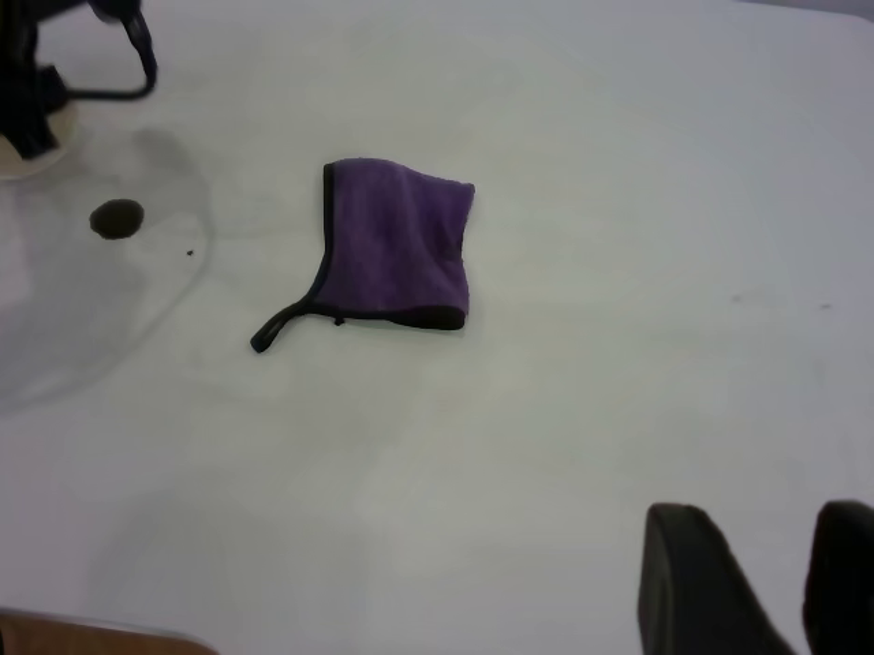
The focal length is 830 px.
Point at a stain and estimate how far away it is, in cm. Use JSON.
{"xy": [116, 217], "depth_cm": 58.7}
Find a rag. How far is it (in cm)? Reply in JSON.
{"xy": [395, 246], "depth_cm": 56.9}
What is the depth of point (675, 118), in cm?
65.5
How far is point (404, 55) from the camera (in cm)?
68.3
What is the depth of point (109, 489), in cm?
48.3
